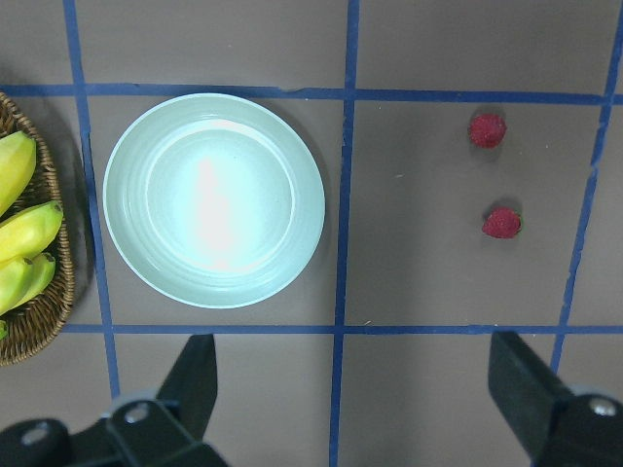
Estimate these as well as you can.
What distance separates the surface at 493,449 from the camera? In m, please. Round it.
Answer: 0.53 m
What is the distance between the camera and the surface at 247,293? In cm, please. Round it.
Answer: 44 cm
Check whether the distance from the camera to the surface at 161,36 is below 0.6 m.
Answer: yes
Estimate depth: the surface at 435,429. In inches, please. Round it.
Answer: 20 in
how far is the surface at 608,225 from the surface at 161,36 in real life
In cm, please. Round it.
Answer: 46 cm
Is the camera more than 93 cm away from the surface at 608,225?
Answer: no
